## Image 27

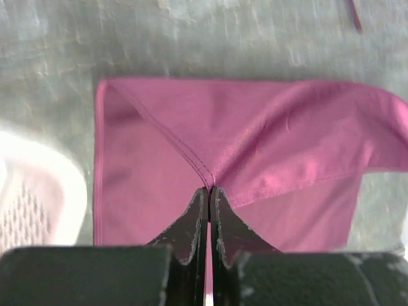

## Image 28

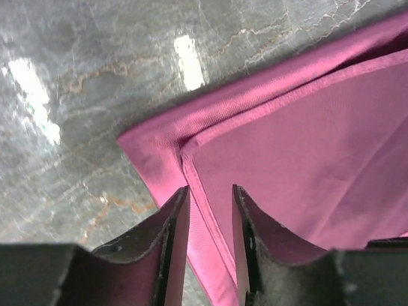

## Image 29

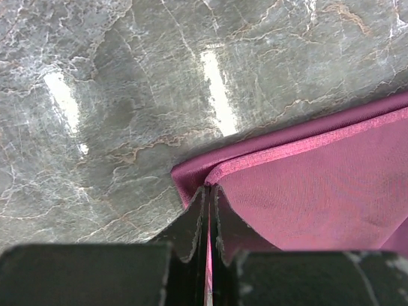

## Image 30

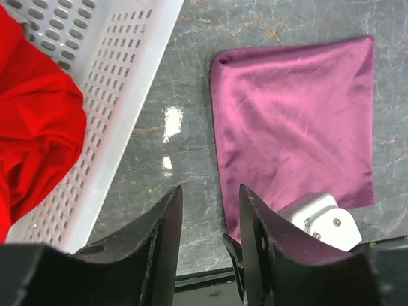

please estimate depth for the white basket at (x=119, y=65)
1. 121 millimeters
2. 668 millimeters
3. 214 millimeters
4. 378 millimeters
3
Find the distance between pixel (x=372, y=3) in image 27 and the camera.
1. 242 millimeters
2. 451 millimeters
2
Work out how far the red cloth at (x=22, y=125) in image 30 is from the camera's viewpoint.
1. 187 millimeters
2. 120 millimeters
1
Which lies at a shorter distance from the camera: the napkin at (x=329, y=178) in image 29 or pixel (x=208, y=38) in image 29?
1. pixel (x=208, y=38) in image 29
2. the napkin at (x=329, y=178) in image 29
1
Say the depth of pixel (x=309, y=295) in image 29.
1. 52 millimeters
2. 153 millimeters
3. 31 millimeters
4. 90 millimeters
3
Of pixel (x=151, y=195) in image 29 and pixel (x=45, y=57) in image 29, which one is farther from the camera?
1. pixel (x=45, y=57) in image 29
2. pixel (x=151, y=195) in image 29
2
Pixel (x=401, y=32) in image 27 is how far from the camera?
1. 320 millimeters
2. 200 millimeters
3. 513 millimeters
3
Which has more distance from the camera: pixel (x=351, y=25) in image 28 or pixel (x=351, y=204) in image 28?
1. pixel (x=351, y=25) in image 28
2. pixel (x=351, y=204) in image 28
2
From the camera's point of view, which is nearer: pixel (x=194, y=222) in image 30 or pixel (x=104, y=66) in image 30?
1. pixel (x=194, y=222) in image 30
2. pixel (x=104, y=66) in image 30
2
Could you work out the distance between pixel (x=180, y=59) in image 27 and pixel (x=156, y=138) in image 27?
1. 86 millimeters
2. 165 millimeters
1
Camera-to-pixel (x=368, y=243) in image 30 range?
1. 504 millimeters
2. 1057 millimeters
1
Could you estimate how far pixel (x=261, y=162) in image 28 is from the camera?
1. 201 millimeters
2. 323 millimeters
1
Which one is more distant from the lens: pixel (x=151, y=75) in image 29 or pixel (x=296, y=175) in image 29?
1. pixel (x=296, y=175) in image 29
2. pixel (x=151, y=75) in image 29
1
